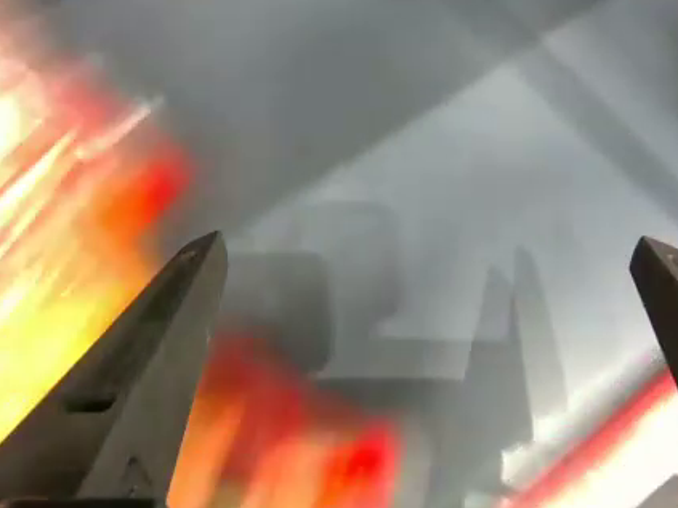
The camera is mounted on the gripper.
Q: which one closer to camera, the spot at 96,423 or the spot at 536,111? Use a full sentence.
A: For the spot at 96,423 versus the spot at 536,111, closer to the camera is the spot at 96,423.
Q: Is the spot at 351,358 or is the spot at 537,21 the farther one from the camera? Use a full sentence.
A: Of the spot at 351,358 and the spot at 537,21, the one farther from the camera is the spot at 537,21.
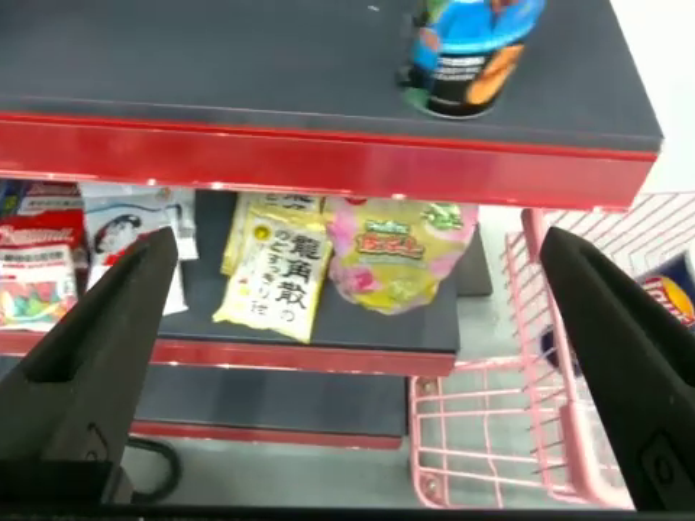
Q: which one closer to camera, the patterned tubes seen at 466,52 or the spot at 161,462? Use a full sentence.
A: For the patterned tubes seen at 466,52 versus the spot at 161,462, closer to the camera is the patterned tubes seen at 466,52.
Q: Is the spot at 317,125 or is the spot at 49,284 the farther one from the camera? Use a full sentence.
A: Of the spot at 317,125 and the spot at 49,284, the one farther from the camera is the spot at 49,284.
